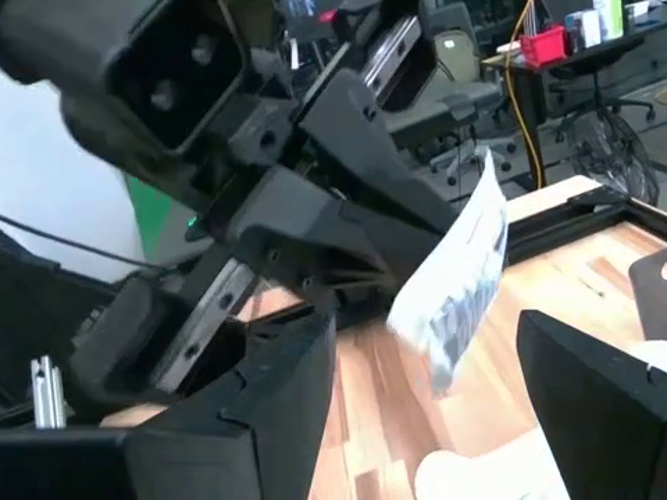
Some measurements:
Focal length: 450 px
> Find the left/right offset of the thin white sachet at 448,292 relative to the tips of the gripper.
0.4 centimeters right to line up with the thin white sachet at 448,292.
